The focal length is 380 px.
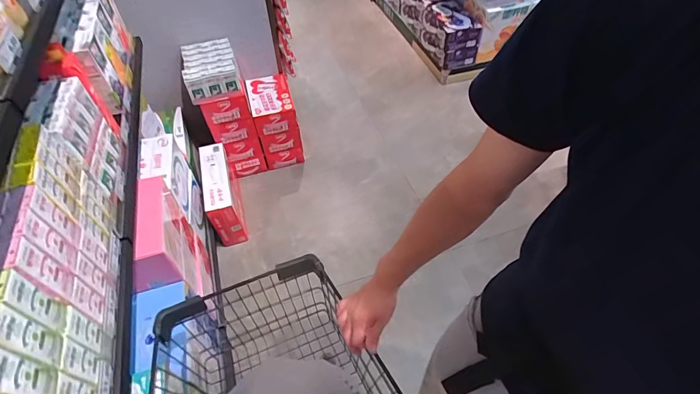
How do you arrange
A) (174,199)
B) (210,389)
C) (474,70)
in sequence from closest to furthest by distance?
(210,389) < (174,199) < (474,70)

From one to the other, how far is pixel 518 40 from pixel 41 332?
648 millimetres

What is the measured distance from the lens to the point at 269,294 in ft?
2.601

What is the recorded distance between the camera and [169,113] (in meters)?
1.692

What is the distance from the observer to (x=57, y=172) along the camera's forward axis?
664 mm

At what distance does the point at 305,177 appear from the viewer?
1.888 meters

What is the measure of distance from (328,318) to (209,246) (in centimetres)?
73.7

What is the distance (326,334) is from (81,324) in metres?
0.504

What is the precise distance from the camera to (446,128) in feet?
6.793

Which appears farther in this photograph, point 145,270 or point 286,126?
point 286,126

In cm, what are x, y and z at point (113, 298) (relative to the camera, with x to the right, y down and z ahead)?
(-43.5, 18.8, 70.5)

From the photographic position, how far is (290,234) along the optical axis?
5.412ft

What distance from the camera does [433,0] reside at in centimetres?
228.5

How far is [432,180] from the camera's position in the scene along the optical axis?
1893mm

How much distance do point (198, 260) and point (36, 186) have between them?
2.408 feet

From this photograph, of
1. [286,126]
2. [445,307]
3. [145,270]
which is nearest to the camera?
[145,270]

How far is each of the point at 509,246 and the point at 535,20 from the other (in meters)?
1.309

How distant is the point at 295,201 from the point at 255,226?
214mm

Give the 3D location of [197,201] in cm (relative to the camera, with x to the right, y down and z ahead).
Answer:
(-58.8, 1.6, 147.9)

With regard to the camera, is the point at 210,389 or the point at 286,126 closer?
the point at 210,389

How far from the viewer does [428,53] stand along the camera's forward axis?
236.0 centimetres

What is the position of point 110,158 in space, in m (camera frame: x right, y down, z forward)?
(-0.553, -0.089, 0.883)
